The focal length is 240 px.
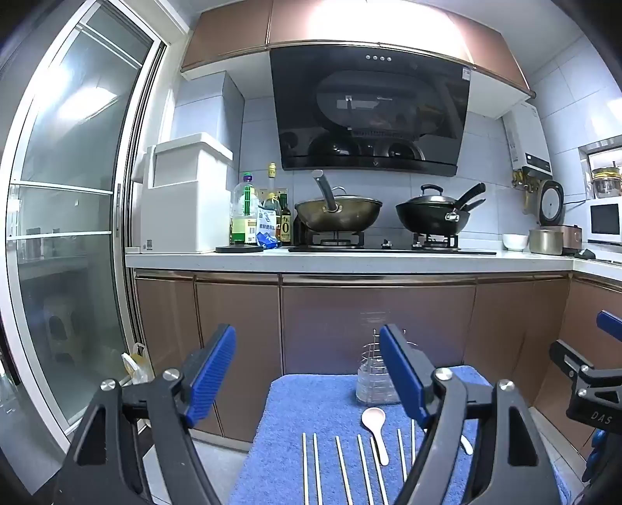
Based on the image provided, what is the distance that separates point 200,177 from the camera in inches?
24.26

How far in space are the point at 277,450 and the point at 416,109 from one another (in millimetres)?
1146

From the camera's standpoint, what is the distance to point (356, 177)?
109.7cm

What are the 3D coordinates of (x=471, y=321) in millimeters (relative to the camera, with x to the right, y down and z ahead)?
(485, 179, 572)

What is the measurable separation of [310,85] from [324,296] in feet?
2.617

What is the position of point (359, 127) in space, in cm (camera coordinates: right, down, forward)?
(19.4, -50.7, 78.7)

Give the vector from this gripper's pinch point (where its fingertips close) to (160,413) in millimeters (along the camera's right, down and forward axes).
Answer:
(-46, 13, -78)

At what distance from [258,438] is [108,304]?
782mm

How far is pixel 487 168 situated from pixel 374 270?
112.0 cm

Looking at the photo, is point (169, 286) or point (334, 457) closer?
point (334, 457)

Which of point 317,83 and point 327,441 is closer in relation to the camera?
point 327,441

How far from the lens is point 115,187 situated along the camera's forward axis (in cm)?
68.8

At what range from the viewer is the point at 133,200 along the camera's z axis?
789 mm

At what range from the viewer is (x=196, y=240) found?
61.5cm

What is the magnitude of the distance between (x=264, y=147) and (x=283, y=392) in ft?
3.617

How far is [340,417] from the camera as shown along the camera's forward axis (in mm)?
439

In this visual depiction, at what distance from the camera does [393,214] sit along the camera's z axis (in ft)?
3.615

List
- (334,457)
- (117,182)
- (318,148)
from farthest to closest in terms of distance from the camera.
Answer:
(318,148), (117,182), (334,457)

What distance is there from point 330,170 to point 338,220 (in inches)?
17.51

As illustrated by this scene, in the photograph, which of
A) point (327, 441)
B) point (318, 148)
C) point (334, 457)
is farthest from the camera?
point (318, 148)

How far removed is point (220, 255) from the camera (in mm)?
607

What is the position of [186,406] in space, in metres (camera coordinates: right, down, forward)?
(-0.041, 0.049, 0.062)

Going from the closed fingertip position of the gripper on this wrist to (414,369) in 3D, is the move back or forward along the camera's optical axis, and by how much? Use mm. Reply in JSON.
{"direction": "back", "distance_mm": 53}

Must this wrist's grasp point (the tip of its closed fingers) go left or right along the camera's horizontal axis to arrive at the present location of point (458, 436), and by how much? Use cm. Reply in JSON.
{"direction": "right", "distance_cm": 4.3}

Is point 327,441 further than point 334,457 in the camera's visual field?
Yes

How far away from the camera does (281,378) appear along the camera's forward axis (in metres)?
0.598

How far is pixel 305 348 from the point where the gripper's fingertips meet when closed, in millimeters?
531
